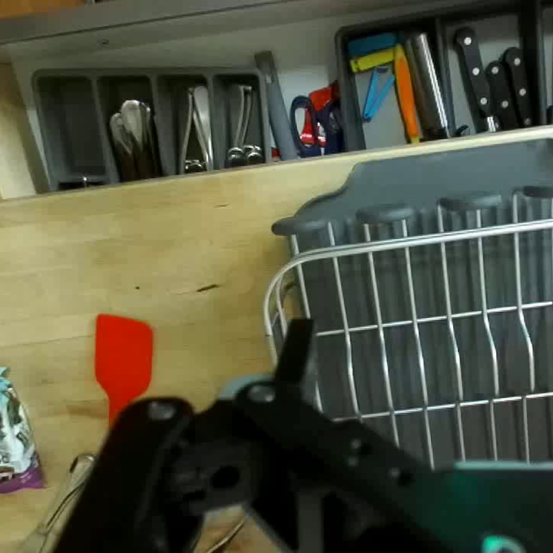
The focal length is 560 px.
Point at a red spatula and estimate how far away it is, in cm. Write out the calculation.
Pixel: (124, 335)
Edges: (94, 369), (150, 370)
Apparent size = sqrt((150 - 94)^2 + (370 - 369)^2) = 56 px
True size ≈ 5.6 cm
Distance = focal length * true size / apparent size = 560 * 5.6 / 56 = 56.0 cm
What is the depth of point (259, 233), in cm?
52.1
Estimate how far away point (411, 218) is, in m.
0.444
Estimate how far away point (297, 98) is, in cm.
65.8
